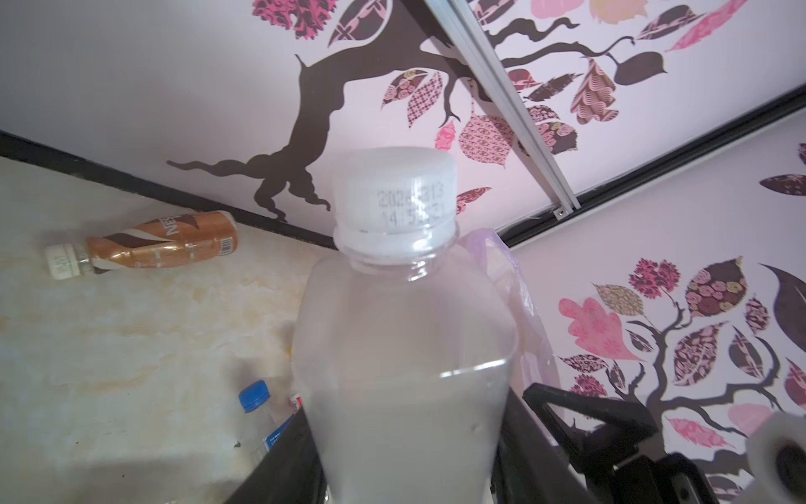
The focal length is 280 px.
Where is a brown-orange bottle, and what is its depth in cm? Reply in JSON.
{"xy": [177, 240], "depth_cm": 33.1}
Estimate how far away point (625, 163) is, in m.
0.639
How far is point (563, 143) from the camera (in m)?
0.546
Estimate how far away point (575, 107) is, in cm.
47.2
